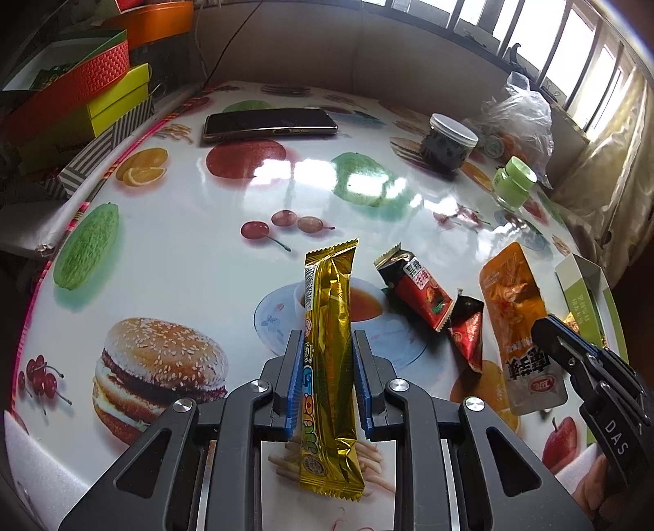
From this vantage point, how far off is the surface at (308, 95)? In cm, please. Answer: approx. 35.8 cm
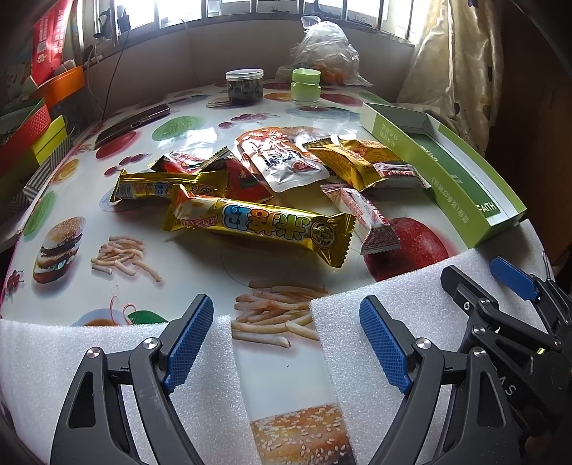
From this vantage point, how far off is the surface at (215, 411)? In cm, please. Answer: approx. 8.1 cm
